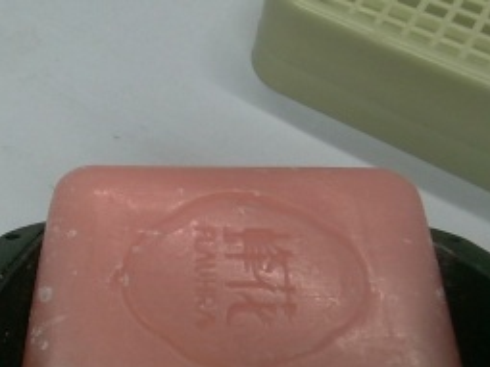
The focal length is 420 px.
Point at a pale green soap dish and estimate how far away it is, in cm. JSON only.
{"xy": [462, 77], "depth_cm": 11.2}
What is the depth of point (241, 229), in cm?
7.6
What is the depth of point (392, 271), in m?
0.074
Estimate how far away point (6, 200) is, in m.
0.134
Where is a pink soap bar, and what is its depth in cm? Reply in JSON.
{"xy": [241, 318], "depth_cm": 6.9}
